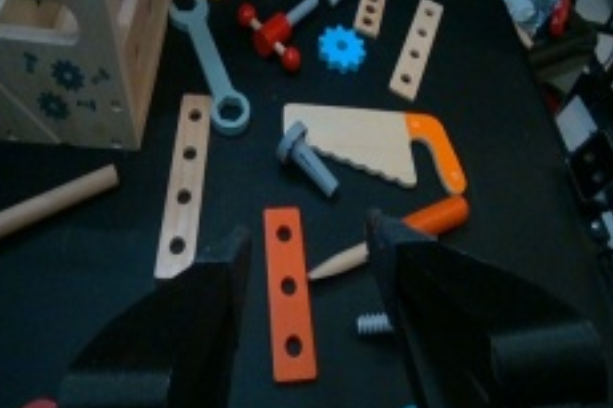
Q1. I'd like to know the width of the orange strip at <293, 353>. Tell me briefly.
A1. To grasp the orange strip at <293, 353>, the gripper must open about 1.1in.

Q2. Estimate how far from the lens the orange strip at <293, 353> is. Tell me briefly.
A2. Seen from the camera, the orange strip at <293, 353> lies at a depth of 11.9in.

